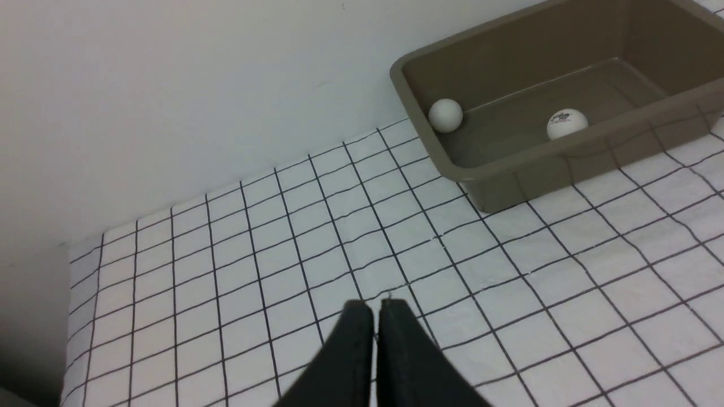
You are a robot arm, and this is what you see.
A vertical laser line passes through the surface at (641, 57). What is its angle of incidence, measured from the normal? Approximately 81°
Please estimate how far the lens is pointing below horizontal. Approximately 44°
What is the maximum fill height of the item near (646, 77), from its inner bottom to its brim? Approximately 8.8 cm
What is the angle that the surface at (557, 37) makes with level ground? Approximately 85°
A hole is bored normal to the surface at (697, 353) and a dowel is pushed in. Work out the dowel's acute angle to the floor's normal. Approximately 0°
